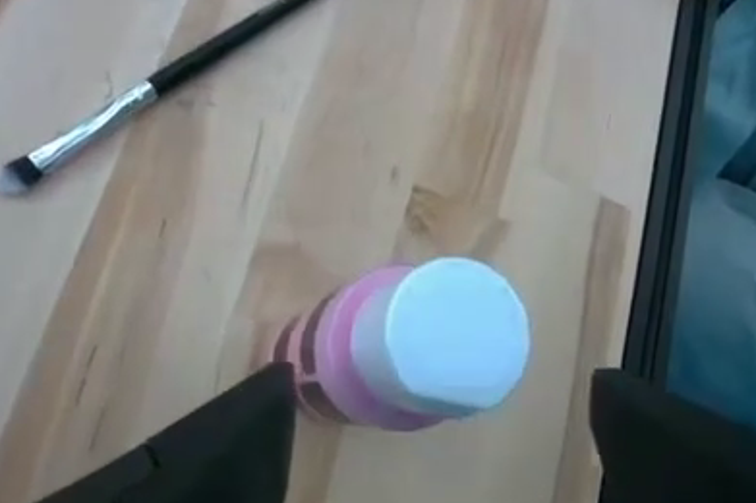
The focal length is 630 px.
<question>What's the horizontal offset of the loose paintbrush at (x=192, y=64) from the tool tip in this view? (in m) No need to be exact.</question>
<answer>0.07 m left</answer>
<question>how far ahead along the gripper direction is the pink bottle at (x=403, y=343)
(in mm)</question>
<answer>7 mm</answer>
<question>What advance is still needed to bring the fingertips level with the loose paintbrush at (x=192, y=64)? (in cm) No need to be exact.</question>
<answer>11 cm</answer>
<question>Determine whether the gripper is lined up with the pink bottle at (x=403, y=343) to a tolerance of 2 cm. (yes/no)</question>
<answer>yes</answer>
